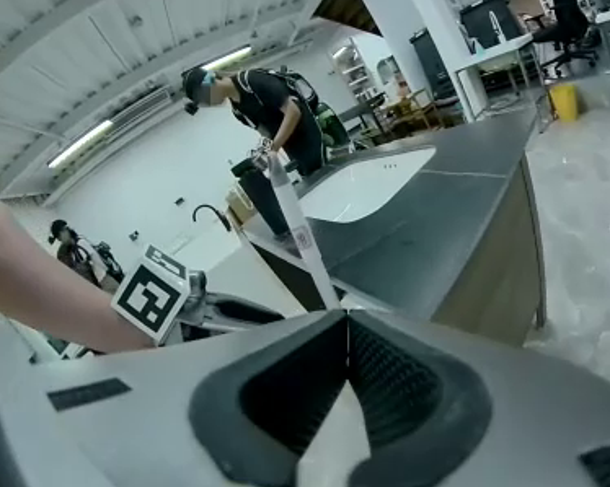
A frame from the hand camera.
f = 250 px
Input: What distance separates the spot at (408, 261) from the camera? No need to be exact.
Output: About 10 inches.
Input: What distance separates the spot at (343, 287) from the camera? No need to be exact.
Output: About 12 inches.
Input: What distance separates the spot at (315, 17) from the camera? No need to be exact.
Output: About 123 inches.
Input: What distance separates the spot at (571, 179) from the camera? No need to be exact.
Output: About 34 inches.
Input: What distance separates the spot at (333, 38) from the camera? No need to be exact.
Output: About 147 inches.
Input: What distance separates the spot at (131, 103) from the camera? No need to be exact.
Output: About 127 inches.
